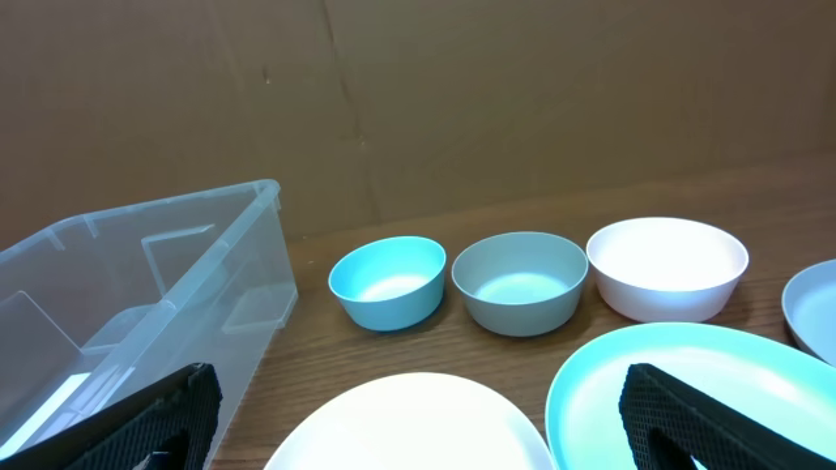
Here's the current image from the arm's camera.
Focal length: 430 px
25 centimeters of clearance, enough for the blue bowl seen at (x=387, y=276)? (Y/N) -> Y.
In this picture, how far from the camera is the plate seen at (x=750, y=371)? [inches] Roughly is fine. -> 11 inches.
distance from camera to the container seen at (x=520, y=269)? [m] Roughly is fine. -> 0.44 meters.
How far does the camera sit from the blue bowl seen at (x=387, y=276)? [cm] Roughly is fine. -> 47 centimeters.
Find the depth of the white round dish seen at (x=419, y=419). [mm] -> 299 millimeters.
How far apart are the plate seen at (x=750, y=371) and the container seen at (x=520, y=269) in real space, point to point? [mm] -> 202 millimeters.
